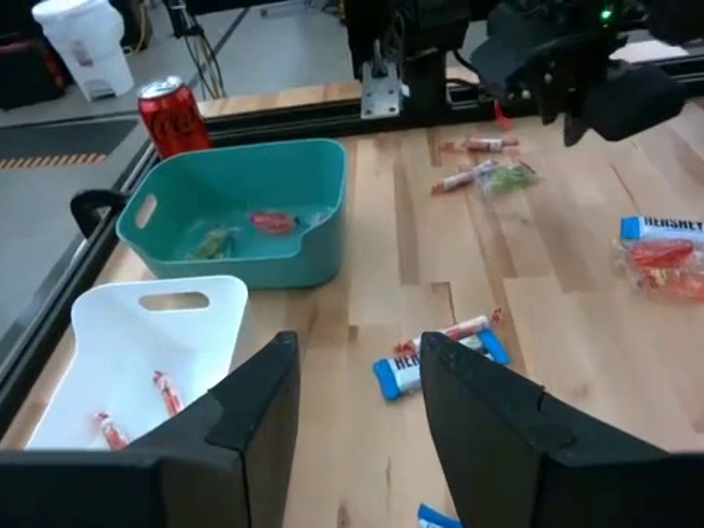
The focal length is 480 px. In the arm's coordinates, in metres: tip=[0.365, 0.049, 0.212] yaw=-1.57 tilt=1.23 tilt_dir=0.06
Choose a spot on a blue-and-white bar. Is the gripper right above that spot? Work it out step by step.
Blue-and-white bar: pixel (684, 226)
Spot straight below the gripper: below the picture
Gap right in the picture ≈ 0.270 m
Gap up in the picture ≈ 0.257 m
Picture right, in the arm's axes = (cos(yaw), sin(yaw)) = (cos(-1.57), sin(-1.57)) = (0.001, -1.000)
Picture up, in the arm's axes = (-sin(yaw), cos(yaw)) = (1.000, 0.001)
Move = gap right × picture right + gap up × picture up = 0.270 × (0.001, -1.000) + 0.257 × (1.000, 0.001) = (0.257, -0.270) m
Target = tip + move = (0.365, 0.049) + (0.257, -0.270) = (0.622, -0.221) m
Length of the move = √(0.257² + (-0.270)²) = 0.373 m
Lined up (within 0.02 m)? 0.373 ≥ 0.02, so no
